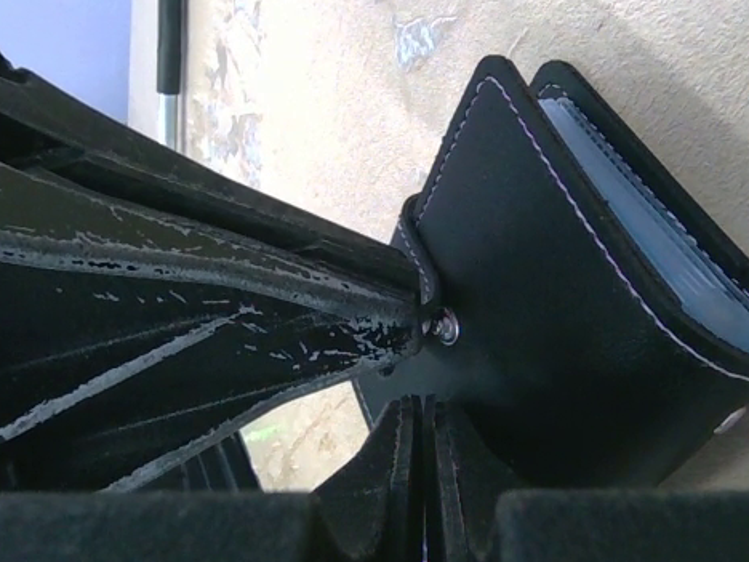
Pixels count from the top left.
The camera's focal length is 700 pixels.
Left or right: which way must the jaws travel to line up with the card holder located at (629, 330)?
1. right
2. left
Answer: 1.
